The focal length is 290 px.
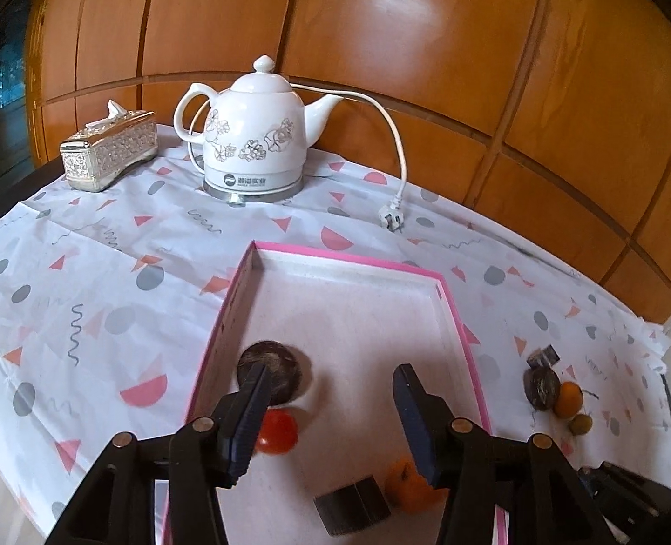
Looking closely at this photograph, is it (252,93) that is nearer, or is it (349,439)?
(349,439)

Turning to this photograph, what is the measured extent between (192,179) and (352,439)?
1.357ft

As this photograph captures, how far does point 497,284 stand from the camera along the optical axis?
339 millimetres

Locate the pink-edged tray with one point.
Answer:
(466, 337)

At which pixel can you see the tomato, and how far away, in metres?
(280,432), 0.137 metres

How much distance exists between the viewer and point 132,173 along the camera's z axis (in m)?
0.387

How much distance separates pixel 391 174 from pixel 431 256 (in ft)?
0.682

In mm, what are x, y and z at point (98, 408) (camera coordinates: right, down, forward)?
(-165, 91, 129)

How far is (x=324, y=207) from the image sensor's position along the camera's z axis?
1.237 ft

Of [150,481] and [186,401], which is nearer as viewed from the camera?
[150,481]

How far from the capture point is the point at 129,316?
0.636 ft

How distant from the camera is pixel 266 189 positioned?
0.365 m

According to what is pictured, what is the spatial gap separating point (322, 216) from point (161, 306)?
201 mm

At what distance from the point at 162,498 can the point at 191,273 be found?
195 mm

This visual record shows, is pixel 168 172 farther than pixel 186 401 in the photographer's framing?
Yes

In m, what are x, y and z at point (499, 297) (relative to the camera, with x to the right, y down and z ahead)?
(0.214, 0.030, 0.329)

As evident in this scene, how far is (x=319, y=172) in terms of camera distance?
17.88 inches

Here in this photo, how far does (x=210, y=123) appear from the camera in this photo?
0.310 meters

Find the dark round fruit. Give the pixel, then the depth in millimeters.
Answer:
(282, 372), 166 millimeters

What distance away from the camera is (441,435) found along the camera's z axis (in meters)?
0.071
